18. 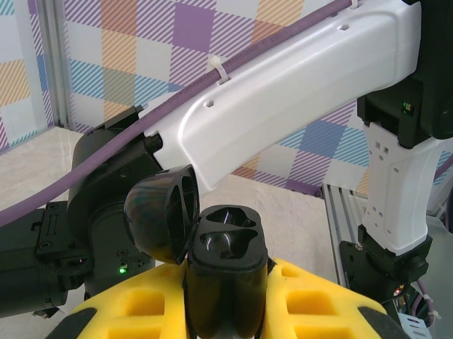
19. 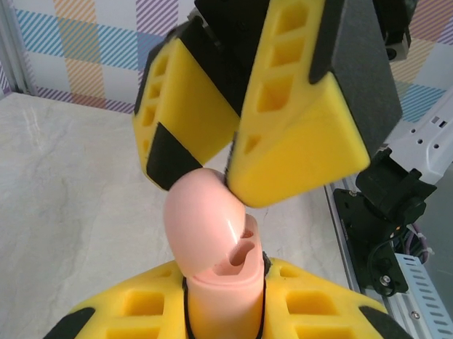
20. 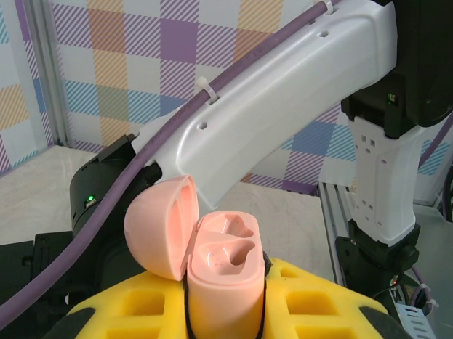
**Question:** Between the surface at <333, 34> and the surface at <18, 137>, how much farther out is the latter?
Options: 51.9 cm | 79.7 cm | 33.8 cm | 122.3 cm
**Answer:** 51.9 cm

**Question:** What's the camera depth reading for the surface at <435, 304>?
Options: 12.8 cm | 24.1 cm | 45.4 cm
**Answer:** 45.4 cm

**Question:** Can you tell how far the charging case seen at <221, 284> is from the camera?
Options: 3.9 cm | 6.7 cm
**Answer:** 6.7 cm

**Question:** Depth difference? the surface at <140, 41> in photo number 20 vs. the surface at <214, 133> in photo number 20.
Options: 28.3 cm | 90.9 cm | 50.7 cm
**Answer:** 50.7 cm

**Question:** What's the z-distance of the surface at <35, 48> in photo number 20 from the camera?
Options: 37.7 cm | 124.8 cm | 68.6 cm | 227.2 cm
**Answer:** 68.6 cm

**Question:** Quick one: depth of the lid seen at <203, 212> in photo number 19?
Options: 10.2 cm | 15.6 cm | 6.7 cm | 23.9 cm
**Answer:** 6.7 cm

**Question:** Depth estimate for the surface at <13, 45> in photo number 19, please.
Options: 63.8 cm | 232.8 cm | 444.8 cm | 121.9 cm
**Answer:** 63.8 cm

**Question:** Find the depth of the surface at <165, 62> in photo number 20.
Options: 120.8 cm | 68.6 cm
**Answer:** 68.6 cm

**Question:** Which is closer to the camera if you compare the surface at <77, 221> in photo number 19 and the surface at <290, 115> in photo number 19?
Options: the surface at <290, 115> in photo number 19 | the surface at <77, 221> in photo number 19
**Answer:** the surface at <290, 115> in photo number 19

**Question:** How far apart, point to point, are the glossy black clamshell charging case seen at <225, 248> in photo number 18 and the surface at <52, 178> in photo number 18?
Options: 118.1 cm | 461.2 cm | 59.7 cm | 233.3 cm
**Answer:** 59.7 cm

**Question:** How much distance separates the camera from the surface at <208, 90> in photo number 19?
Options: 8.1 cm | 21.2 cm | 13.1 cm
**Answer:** 13.1 cm

